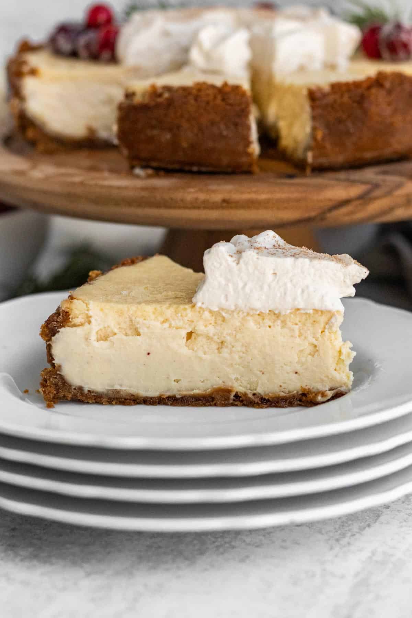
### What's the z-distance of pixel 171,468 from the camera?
42 cm

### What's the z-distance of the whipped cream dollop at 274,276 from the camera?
48 cm

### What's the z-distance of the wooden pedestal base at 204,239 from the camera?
67 cm

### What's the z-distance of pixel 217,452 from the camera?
44 cm

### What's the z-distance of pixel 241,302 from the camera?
48 cm

